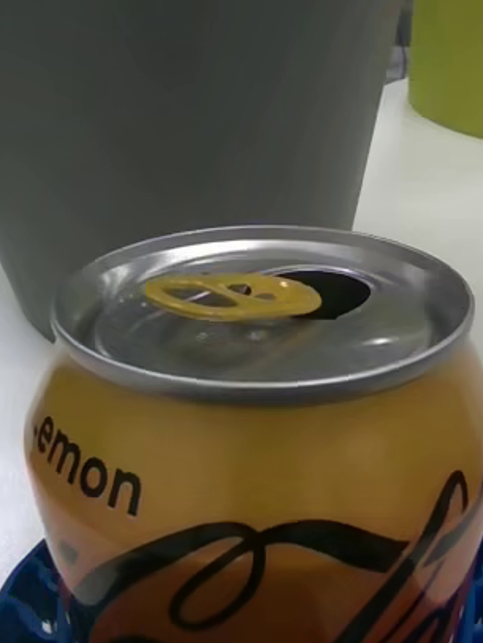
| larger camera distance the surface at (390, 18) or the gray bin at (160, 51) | surface at (390, 18) |
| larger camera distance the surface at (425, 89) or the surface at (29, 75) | surface at (425, 89) |
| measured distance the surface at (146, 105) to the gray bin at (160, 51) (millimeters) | 16 |
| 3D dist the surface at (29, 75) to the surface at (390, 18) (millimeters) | 119 |
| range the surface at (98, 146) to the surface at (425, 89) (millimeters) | 338 |
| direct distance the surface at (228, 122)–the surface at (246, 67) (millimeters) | 17 |
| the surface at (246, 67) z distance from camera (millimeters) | 177 |
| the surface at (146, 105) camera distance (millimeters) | 179 |
